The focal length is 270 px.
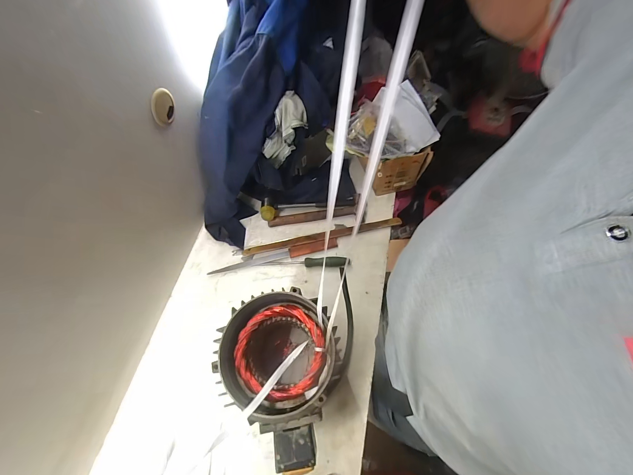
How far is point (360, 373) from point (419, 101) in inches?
23.17

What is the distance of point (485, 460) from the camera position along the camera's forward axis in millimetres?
314

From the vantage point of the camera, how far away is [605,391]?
17.3 centimetres

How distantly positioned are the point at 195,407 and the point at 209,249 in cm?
33.3

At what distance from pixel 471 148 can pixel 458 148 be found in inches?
2.89

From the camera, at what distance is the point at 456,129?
1618 millimetres

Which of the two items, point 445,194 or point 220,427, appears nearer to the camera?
point 220,427

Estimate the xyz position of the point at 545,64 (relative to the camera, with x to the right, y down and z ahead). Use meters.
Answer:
(0.264, -0.200, 0.316)

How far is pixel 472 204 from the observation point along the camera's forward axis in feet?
1.029

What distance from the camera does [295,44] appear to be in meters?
0.495

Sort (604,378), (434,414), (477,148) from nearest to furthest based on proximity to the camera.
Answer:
(604,378) → (434,414) → (477,148)

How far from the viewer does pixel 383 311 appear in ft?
1.974

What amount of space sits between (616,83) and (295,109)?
41.1 cm

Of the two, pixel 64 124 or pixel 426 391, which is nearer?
pixel 426 391

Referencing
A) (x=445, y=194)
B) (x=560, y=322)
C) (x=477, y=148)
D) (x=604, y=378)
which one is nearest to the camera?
(x=604, y=378)

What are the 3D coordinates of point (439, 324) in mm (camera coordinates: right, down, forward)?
(158, 112, 352)

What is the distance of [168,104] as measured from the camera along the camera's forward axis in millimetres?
496

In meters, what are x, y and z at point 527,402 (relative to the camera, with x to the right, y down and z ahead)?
(0.171, 0.134, 0.222)

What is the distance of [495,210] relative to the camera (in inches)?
11.72

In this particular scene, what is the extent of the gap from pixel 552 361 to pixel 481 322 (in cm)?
10.0

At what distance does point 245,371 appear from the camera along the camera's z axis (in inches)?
16.25

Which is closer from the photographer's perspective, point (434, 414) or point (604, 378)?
point (604, 378)

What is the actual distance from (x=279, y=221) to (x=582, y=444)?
0.599 m
